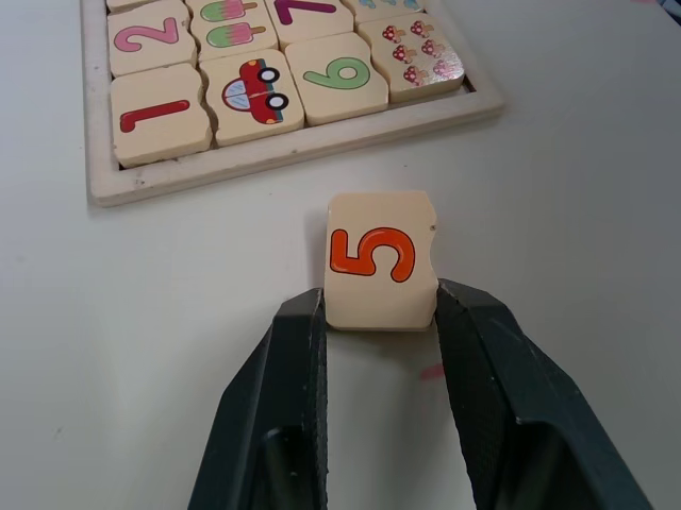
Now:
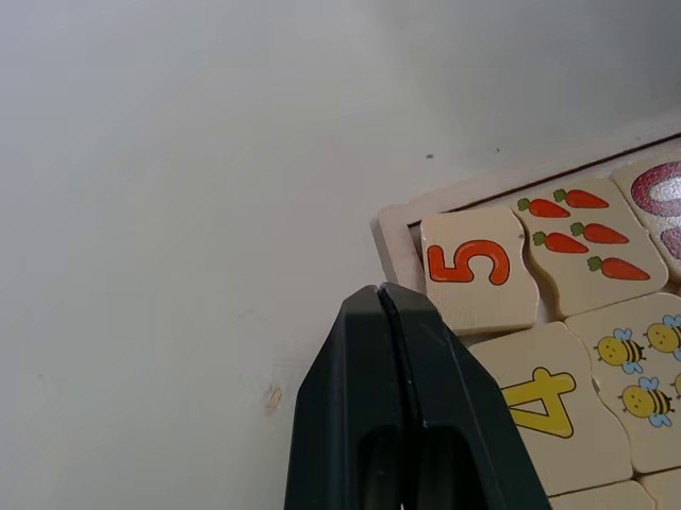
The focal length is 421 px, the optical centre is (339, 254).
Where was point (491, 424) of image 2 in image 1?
on the gripper
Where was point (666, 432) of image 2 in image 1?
out of view
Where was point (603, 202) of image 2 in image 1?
out of view
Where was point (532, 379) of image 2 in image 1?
out of view
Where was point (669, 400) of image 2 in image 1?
out of view
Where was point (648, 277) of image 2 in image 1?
out of view
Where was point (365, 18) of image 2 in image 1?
out of view
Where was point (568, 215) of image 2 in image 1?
out of view
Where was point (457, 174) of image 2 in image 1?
out of view
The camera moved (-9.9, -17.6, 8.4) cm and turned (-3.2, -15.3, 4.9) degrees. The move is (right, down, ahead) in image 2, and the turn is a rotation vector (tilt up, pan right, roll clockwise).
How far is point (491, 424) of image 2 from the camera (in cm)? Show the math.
Same point in image 1: it moves with the camera, so can't triangulate
Estimated depth ≈ 6.0 cm
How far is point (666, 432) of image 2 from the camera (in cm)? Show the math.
Same point in image 1: out of view, so can't triangulate
Estimated depth ≈ 9.1 cm
